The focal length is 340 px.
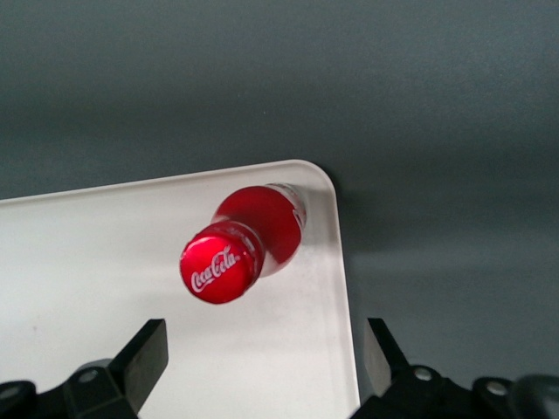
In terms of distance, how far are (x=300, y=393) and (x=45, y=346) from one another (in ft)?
0.837

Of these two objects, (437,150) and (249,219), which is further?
(437,150)

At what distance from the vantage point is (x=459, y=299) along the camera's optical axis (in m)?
0.297

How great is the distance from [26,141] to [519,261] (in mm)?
462

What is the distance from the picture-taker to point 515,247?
289 millimetres

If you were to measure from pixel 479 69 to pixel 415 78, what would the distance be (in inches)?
2.10

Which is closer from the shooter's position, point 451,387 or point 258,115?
point 451,387

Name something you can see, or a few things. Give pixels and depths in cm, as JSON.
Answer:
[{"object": "coke bottle", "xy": [254, 234], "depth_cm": 16.7}]

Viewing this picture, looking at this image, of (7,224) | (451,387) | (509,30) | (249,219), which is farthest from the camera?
(7,224)

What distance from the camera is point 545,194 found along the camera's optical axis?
28.4cm

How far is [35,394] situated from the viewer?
0.309 ft

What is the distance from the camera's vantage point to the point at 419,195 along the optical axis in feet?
0.958

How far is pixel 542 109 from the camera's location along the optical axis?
10.96 inches

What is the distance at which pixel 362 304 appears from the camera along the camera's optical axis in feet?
0.997

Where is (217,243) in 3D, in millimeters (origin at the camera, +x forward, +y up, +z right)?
(148, -15, -29)

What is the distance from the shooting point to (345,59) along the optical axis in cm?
28.7

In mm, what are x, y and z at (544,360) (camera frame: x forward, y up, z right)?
(295, -133, 231)

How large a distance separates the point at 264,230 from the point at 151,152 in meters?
0.177
